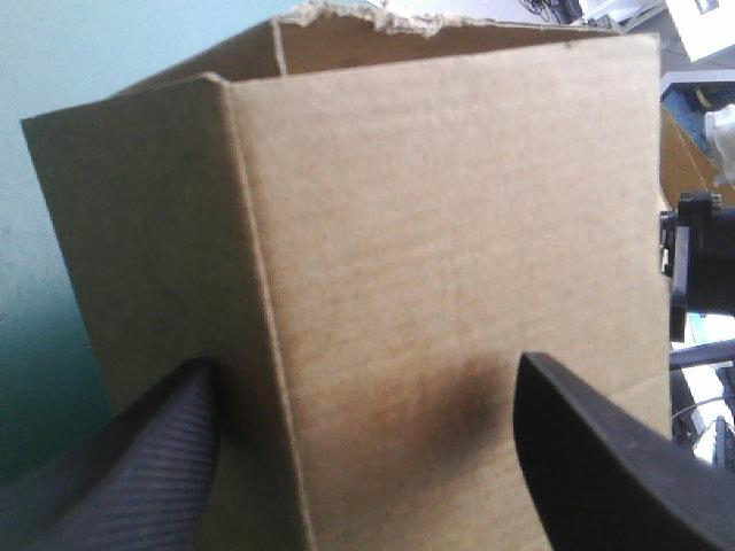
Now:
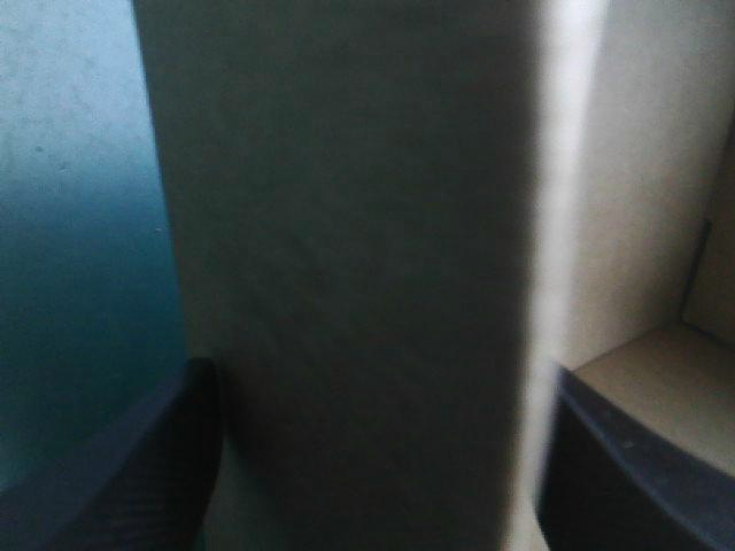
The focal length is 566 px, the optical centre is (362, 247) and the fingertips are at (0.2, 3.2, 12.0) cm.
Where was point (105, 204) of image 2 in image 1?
[41, 338]
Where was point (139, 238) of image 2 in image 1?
[76, 357]
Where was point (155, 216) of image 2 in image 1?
[85, 336]
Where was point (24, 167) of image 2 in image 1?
out of view
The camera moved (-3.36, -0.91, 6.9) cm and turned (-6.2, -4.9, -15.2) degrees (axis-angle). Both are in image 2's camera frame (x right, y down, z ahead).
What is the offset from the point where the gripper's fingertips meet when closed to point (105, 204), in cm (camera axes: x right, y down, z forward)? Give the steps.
Same point in image 1: (41, 338)
Lens distortion: small
Without the rotation = (41, 338) rotated by (6.2, 4.9, 15.2) degrees = (99, 197)
Disparity in y = 197 - 204 = -7 px, too small to triangulate
Estimated depth: about 24.7 cm
Right of the camera = (x - centre x) * depth / focal length = (105 - 362) * 24.7 / 566 = -11.2 cm
Down from the camera = (y - centre y) * depth / focal length = (204 - 247) * 24.7 / 566 = -1.9 cm
Offset = (right, down, depth) - fingertips = (-11.2, -1.9, 24.7) - (0.2, 3.2, 12.0) = (-11.4, -5.1, 12.7) cm
Between the fingers? no
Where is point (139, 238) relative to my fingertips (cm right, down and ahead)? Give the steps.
Same point in image 1: (76, 357)
Lens distortion: small, but there's too little parallax to triangulate reliably
Estimated depth: about 25.6 cm
Right of the camera = (x - centre x) * depth / focal length = (139 - 362) * 25.6 / 566 = -10.1 cm
Down from the camera = (y - centre y) * depth / focal length = (238 - 247) * 25.6 / 566 = -0.4 cm
Offset = (right, down, depth) - fingertips = (-10.1, -0.4, 25.6) - (0.2, 3.2, 12.0) = (-10.3, -3.6, 13.6) cm
Between the fingers? no
